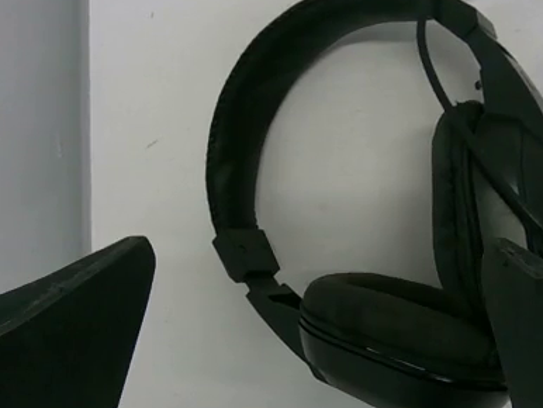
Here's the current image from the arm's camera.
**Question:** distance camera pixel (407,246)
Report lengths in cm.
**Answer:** About 25.2 centimeters.

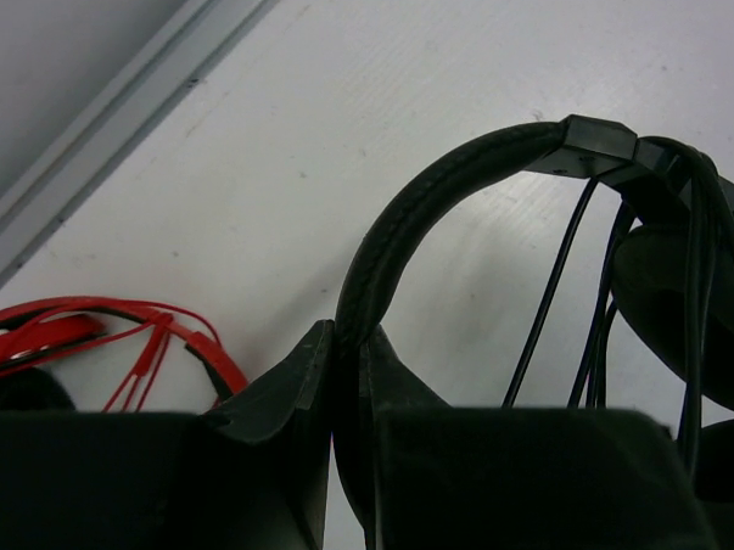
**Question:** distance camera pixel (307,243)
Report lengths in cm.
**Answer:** About 32.9 centimeters.

